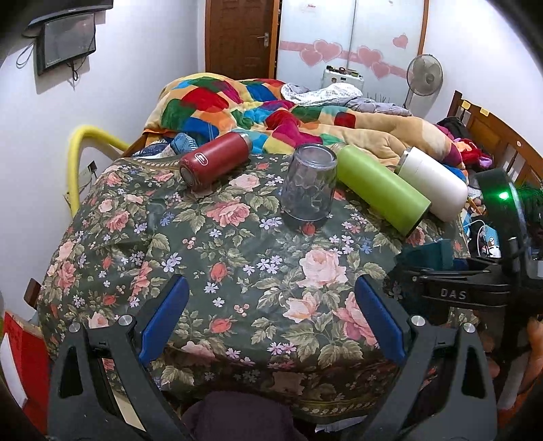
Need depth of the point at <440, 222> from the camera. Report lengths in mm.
Somewhere near 284 mm.

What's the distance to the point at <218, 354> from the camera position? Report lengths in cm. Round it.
Looks like 17 cm.

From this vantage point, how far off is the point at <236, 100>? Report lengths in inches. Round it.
29 in, roughly.

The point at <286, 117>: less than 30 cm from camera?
No

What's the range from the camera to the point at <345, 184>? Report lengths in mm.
307 mm from the camera.

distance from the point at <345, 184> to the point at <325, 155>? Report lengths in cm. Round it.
Best guess: 9 cm.

